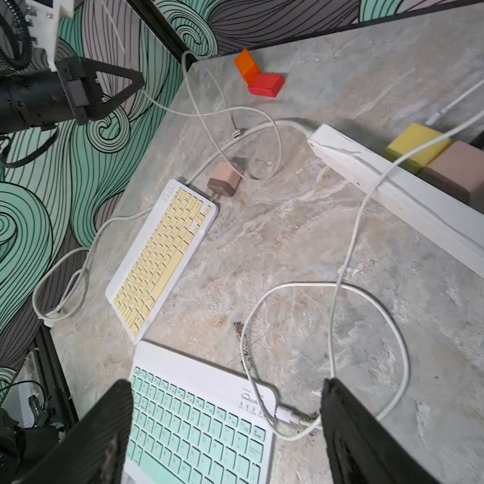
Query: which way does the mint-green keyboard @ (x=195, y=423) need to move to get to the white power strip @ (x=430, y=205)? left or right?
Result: right
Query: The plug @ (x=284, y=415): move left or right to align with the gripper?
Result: left
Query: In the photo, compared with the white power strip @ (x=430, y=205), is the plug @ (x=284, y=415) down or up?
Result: down
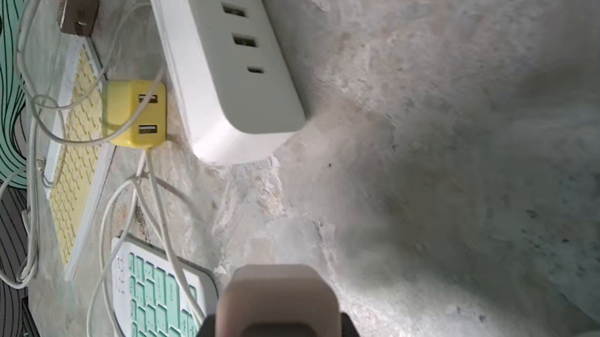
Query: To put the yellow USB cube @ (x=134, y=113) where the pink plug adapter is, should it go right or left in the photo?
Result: right
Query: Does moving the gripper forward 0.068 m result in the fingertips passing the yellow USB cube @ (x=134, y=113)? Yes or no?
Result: No
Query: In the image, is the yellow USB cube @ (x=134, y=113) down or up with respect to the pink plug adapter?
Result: up
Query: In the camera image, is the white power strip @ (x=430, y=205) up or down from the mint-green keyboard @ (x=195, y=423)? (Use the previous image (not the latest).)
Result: up
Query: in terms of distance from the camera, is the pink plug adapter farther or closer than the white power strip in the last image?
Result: closer
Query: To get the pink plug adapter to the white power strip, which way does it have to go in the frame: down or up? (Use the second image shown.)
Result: up
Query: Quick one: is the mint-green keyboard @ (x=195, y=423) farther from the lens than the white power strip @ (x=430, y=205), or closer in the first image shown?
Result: farther
